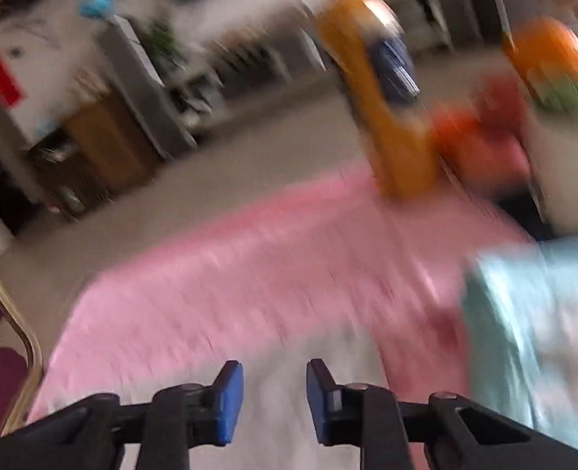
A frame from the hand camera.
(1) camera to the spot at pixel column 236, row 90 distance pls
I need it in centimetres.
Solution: That's 222.5 centimetres.
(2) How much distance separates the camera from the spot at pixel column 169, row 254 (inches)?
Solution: It's 23.9 inches away.
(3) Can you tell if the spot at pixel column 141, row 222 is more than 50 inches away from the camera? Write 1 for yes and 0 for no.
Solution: 1
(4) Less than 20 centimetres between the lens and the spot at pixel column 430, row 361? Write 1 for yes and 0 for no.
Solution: 0
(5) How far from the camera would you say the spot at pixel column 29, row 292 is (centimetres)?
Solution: It's 188.9 centimetres away.
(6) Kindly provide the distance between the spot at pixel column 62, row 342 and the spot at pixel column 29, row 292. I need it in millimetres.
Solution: 1736 millimetres or so.
